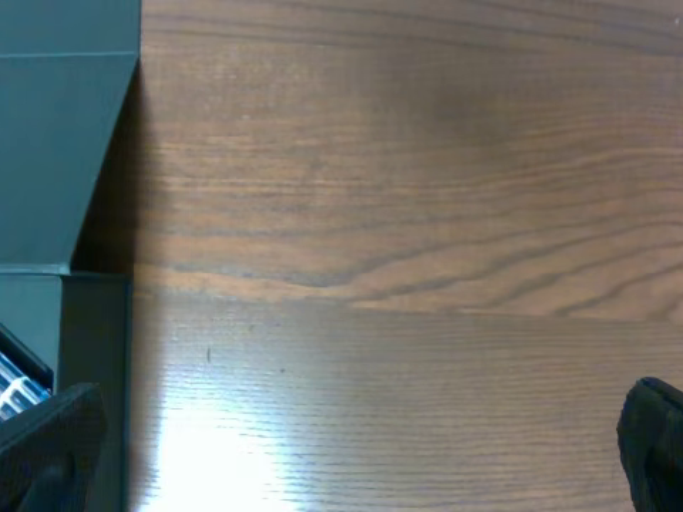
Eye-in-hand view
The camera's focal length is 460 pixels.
The spot at [427, 23] sits 340 millimeters from the camera.
The distance from the camera to the spot at [517, 168] is 333 millimeters.
The camera is separated from the spot at [276, 440] by 319 millimeters.
The camera's distance to the spot at [470, 465] comes out to 319 millimeters.
The depth of the spot at [47, 229] is 262 millimeters.
